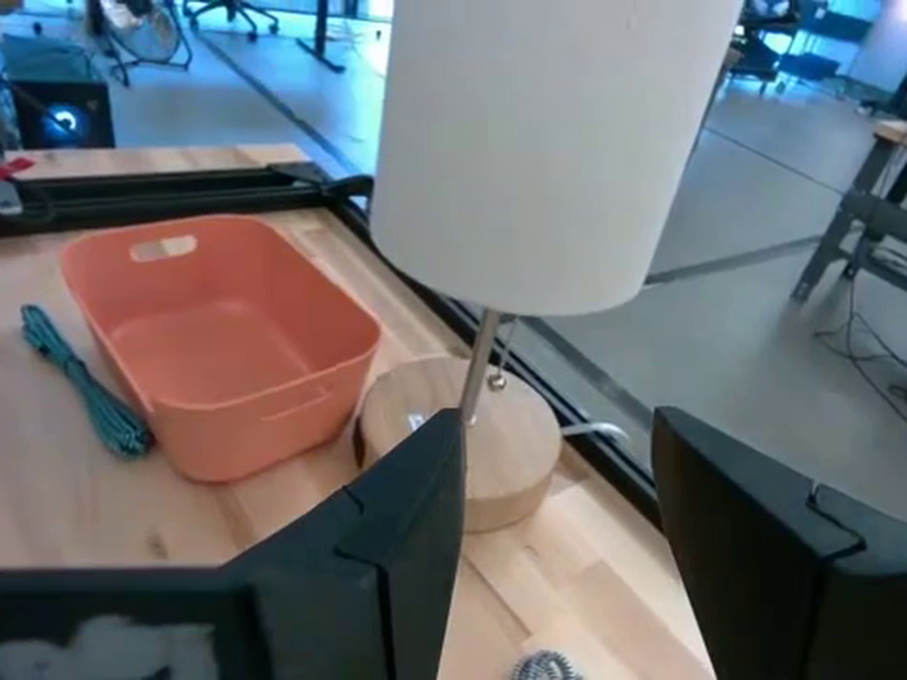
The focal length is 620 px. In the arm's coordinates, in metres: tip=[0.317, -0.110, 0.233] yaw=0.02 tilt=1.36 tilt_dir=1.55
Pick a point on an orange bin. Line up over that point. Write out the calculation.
Orange bin: at (239, 340)
Spot straight below the gripper: below the image
Error right in the image ≈ -0.190 m
Error up in the image ≈ 0.319 m
Image right, in the arm's axes = (cos(yaw), sin(yaw)) = (cos(0.02), sin(0.02)) = (1.000, 0.020)
Image up, in the arm's axes = (-sin(yaw), cos(yaw)) = (-0.020, 1.000)
Move = error right × image right + error up × image up = -0.190 × (1.000, 0.020) + 0.319 × (-0.020, 1.000) = (-0.196, 0.315) m
Target = tip + move = (0.317, -0.110) + (-0.196, 0.315) = (0.121, 0.205) m
Distance to move = √((-0.196)² + 0.315²) = 0.371 m
Lined up before moving (within 0.02 m)? 0.371 ≥ 0.02, so no
